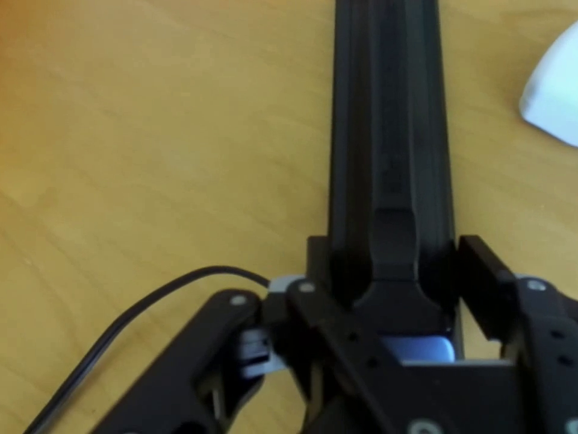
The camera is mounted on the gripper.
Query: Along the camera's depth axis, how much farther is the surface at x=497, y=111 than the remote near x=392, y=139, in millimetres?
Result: 42mm
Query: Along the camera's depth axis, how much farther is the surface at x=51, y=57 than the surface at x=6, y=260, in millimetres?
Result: 39mm
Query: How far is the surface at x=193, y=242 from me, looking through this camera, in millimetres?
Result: 193mm
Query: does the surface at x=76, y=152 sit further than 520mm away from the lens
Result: no
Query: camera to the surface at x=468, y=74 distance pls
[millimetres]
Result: 202mm
